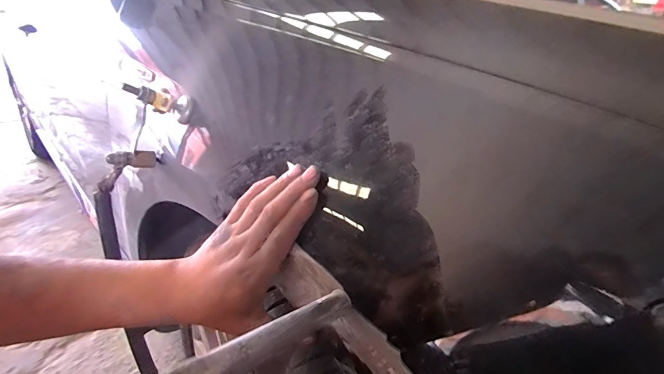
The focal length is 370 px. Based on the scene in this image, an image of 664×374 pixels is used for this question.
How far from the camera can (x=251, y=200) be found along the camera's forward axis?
0.324m

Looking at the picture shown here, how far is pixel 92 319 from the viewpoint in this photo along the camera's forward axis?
0.319 m

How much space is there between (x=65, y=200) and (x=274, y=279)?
2109 mm

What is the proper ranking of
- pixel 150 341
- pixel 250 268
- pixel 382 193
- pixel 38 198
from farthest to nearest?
pixel 38 198
pixel 150 341
pixel 250 268
pixel 382 193

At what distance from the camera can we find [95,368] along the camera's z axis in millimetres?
1030

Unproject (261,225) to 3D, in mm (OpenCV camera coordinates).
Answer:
(-59, 32, 310)

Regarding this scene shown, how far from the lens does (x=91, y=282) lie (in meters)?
0.322

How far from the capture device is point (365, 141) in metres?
0.297

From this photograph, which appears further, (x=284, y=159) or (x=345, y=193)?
(x=284, y=159)

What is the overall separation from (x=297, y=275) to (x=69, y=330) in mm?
207

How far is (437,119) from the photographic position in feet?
0.882

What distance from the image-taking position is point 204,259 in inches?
13.14

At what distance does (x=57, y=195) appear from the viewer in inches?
78.90

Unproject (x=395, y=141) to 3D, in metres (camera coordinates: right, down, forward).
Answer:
(0.049, -0.035, 0.285)

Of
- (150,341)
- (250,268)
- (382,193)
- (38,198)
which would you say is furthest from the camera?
(38,198)

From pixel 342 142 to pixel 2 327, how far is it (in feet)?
1.062

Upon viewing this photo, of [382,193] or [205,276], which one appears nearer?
[382,193]

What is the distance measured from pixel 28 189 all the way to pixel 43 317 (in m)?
2.254

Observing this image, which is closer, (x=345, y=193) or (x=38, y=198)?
(x=345, y=193)

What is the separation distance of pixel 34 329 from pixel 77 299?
0.048 m

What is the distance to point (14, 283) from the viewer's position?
315mm

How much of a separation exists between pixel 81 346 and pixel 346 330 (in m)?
1.158

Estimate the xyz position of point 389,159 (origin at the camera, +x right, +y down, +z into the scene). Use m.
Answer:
(0.044, -0.021, 0.284)
